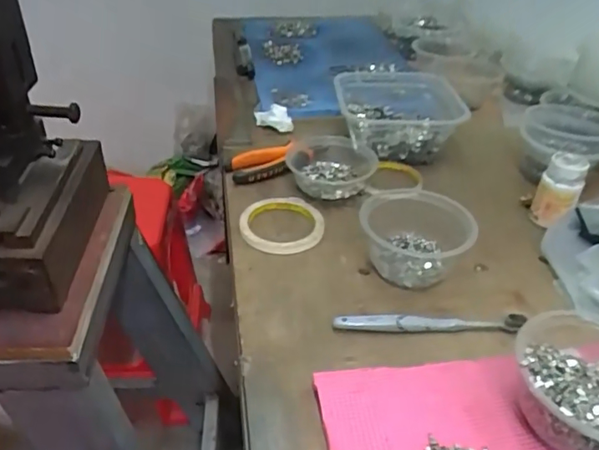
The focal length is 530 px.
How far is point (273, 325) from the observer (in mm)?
491

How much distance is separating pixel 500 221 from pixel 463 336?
0.217 meters

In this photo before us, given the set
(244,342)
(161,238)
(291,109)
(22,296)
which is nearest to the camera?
(244,342)

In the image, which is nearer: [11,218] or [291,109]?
[11,218]

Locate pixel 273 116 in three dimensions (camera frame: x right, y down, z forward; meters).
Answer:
(-0.039, -0.160, 0.776)

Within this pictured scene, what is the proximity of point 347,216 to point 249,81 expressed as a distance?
1.372 feet

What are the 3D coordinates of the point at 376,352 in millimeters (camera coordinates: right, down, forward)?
(68, 113, 468)

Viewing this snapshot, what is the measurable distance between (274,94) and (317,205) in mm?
297

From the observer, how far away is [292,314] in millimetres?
502

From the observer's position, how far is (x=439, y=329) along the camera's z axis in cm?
49.6

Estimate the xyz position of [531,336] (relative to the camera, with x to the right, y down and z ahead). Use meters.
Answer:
(0.182, 0.088, 0.418)

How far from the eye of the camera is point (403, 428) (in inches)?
15.90

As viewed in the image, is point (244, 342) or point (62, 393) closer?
point (244, 342)

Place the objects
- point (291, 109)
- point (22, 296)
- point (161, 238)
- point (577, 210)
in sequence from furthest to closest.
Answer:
1. point (161, 238)
2. point (291, 109)
3. point (577, 210)
4. point (22, 296)

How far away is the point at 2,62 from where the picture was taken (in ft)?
1.569

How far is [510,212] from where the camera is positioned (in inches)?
26.11

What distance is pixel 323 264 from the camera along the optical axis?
556 millimetres

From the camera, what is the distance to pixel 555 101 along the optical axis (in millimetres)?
768

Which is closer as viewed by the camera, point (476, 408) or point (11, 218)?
point (476, 408)

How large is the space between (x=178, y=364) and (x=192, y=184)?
77.1 centimetres

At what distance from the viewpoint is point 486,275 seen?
56.8 centimetres

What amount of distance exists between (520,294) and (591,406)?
0.187m

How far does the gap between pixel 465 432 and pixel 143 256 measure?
0.553 m
